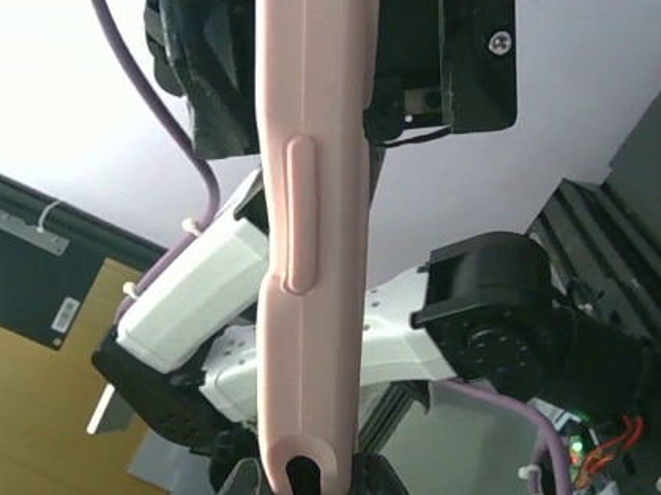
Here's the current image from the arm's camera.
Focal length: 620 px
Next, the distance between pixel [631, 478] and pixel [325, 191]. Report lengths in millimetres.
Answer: About 374 millimetres.
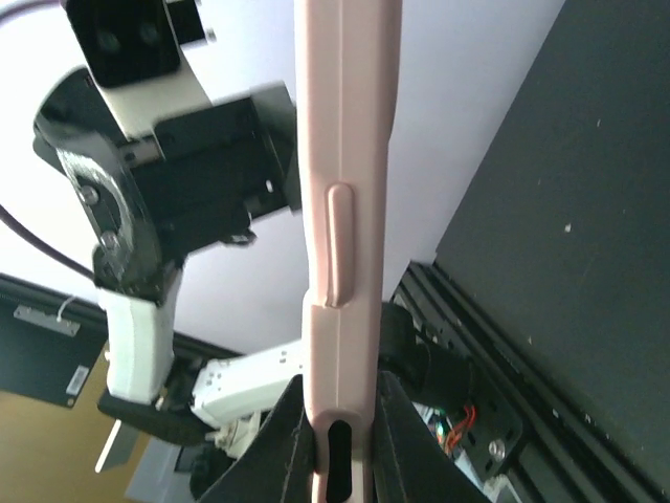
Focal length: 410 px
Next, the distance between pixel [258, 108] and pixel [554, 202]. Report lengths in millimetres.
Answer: About 346 millimetres.
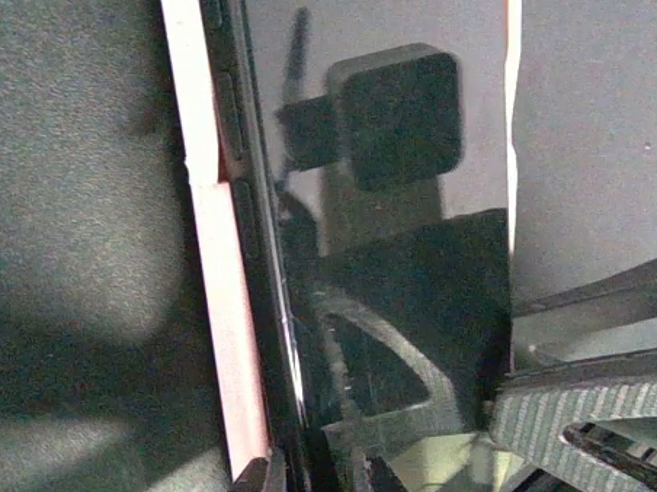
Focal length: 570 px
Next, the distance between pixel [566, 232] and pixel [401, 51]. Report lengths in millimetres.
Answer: About 104 millimetres.
